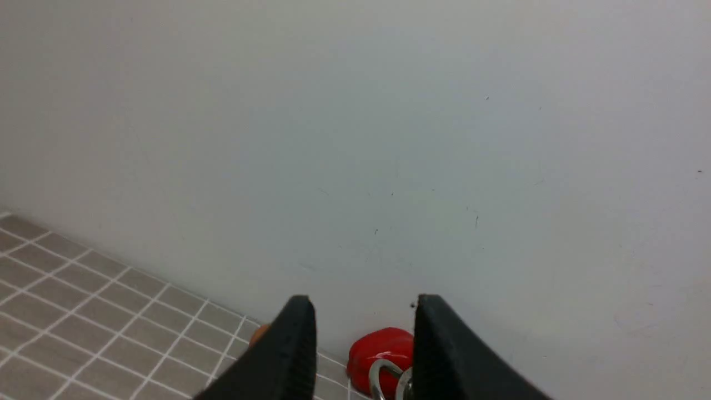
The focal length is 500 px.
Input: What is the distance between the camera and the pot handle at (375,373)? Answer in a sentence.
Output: That's 48.0 cm.
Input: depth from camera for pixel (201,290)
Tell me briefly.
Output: Roughly 60.4 cm.
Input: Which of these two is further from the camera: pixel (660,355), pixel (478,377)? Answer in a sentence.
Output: It's pixel (660,355).
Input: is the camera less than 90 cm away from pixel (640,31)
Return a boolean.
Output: True
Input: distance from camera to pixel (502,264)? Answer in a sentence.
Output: The camera is 59.5 cm from pixel (502,264).
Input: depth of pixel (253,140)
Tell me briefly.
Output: Looks like 54.8 cm.
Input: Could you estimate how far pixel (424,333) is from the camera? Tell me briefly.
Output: 10.3 cm from the camera.
